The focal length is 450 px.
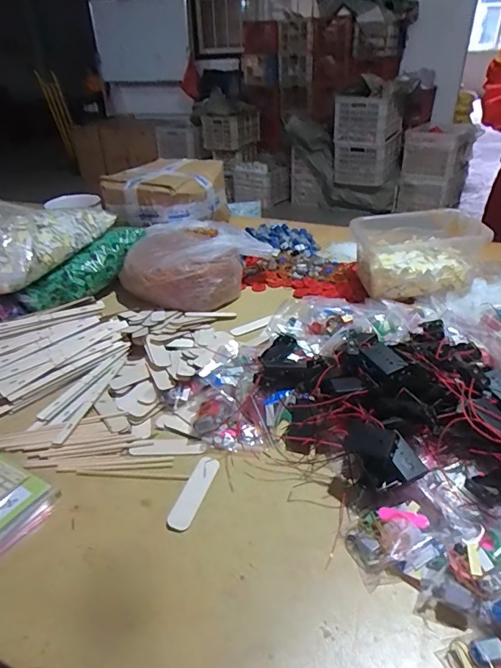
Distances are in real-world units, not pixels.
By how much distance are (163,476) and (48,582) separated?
0.161 metres

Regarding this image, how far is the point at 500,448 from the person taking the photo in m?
0.483

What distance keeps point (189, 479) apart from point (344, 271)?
0.630 m

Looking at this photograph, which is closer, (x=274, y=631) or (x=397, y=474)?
(x=274, y=631)

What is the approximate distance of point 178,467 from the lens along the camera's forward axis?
0.568 meters

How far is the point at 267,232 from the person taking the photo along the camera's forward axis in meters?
1.191

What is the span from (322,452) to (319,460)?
16 mm

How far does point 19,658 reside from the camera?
1.294 ft

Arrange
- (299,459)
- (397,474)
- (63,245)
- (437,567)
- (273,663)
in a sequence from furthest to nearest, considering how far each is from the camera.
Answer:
(63,245) → (299,459) → (397,474) → (437,567) → (273,663)

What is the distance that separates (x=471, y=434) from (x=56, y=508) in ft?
1.600

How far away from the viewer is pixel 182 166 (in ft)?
4.128

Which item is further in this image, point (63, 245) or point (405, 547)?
point (63, 245)

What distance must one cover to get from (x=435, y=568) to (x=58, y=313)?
0.676 meters

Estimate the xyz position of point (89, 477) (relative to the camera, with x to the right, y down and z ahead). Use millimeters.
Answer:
(-203, 181, 561)

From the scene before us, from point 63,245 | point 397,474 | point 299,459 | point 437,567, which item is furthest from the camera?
point 63,245

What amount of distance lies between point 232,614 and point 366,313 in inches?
19.10

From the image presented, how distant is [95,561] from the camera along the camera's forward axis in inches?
18.64

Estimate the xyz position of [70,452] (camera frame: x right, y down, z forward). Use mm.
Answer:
(-239, 158, 595)

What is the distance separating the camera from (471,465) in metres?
0.500

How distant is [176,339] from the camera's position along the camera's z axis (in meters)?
0.799

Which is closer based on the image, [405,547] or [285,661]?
[285,661]

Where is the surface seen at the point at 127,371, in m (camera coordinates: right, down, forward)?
(-0.201, 0.062, 0.730)

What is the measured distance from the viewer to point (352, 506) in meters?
0.507
